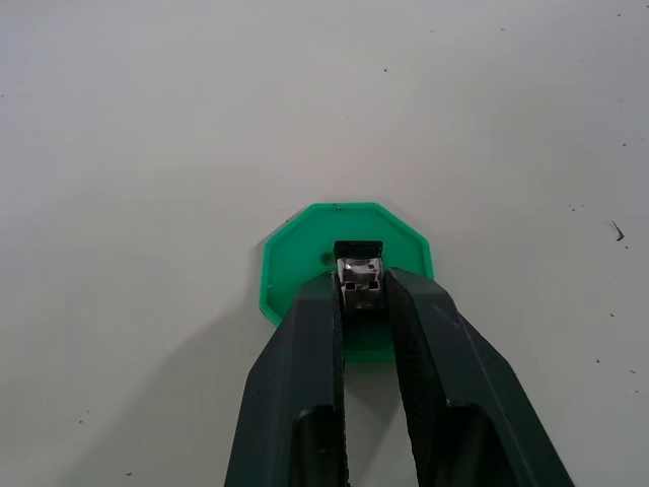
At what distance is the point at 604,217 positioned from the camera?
4.81 inches

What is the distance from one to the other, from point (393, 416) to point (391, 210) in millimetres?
59

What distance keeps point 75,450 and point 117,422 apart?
0.034 ft

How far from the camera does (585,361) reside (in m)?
0.099

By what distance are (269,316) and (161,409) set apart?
1.33 inches

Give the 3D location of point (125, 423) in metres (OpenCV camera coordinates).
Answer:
(-0.048, 0.043, 0.094)

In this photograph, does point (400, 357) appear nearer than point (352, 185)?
Yes

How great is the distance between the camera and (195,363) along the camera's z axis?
101 mm

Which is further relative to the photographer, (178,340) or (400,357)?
(178,340)

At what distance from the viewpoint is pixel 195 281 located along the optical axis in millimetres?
113

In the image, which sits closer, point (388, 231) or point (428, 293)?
point (428, 293)

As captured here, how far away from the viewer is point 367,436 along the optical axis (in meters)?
0.087

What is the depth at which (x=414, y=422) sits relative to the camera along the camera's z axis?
7.2cm

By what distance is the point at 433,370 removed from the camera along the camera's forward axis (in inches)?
2.51

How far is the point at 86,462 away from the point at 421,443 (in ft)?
0.250

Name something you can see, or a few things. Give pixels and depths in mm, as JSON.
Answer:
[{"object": "flat green disc", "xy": [305, 259], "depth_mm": 111}, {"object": "receiver", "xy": [360, 275], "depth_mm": 99}]

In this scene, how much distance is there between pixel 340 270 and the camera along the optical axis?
0.329 feet

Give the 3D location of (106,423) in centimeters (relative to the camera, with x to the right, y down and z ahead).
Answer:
(-5.3, 4.3, 9.4)
